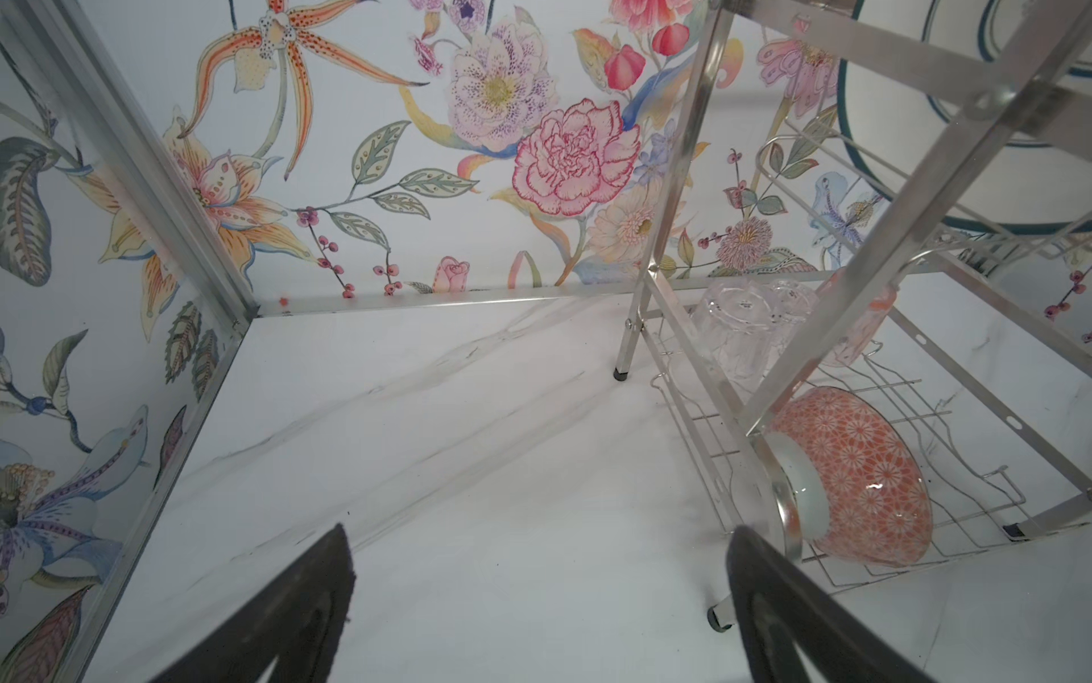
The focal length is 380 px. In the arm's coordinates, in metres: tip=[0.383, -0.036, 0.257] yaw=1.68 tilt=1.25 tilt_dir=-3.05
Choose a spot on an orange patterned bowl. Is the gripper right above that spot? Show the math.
Orange patterned bowl: pixel (859, 453)
Going straight down, the gripper lands at: (518, 678)
Error right in the picture ≈ 0.206 m
Error up in the picture ≈ 0.085 m
Picture right, in the arm's axes = (cos(yaw), sin(yaw)) = (cos(1.68), sin(1.68)) = (-0.109, 0.994)
Picture up, in the arm's axes = (-sin(yaw), cos(yaw)) = (-0.994, -0.109)
Move = error right * picture right + error up * picture up = 0.206 * (-0.109, 0.994) + 0.085 * (-0.994, -0.109) = (-0.107, 0.195) m
Goal = tip + move = (0.383, -0.036) + (-0.107, 0.195) = (0.276, 0.159) m
Distance to move = sqrt((-0.107)^2 + 0.195^2) = 0.222 m
Lined up (within 0.02 m)? 0.222 >= 0.02, so no
